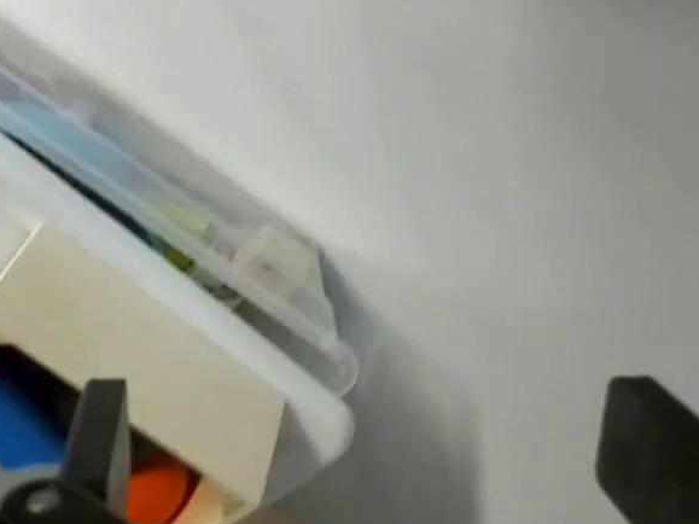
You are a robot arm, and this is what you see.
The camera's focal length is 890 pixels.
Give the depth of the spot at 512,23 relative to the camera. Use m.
Approx. 0.430m
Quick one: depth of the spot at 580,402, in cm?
Approx. 54.3cm
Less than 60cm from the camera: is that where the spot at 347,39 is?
Yes
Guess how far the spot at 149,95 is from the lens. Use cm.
Approx. 45.6cm
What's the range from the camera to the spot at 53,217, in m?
Approx. 0.350m
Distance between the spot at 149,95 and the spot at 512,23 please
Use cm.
Approx. 18.0cm
